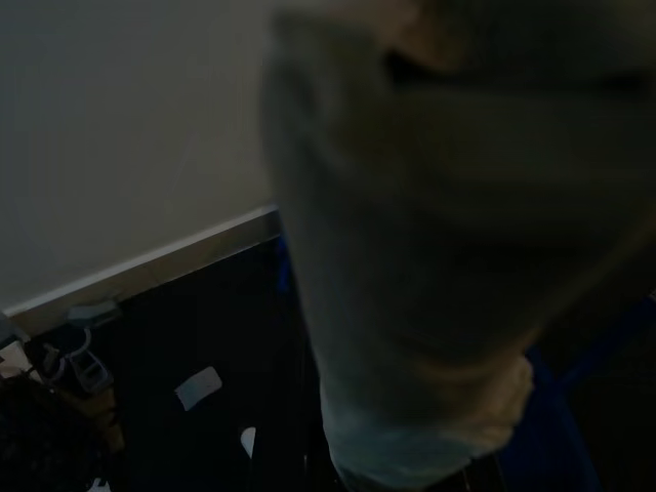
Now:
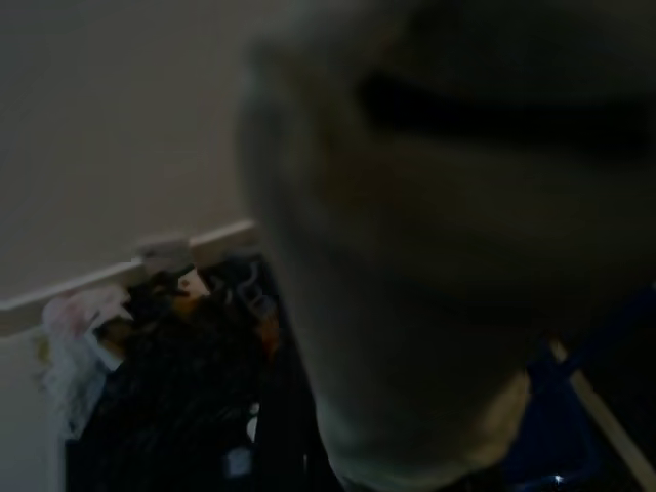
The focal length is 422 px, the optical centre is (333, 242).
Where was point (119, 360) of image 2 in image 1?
out of view
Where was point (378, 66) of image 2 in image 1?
moved
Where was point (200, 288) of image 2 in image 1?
[22, 362]
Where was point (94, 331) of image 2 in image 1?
out of view
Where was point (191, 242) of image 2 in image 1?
[9, 311]
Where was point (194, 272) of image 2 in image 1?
[19, 342]
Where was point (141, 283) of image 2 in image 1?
out of view
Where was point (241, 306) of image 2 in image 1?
[75, 377]
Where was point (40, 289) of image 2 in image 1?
out of view
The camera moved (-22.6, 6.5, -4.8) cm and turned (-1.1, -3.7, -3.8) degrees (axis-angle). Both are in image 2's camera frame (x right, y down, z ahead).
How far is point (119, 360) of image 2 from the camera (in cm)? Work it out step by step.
Match in image 1: out of view, so can't triangulate
Estimated depth: about 61.7 cm
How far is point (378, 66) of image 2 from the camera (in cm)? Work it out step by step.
Match in image 1: it moved, so can't triangulate
Estimated depth: about 6.2 cm
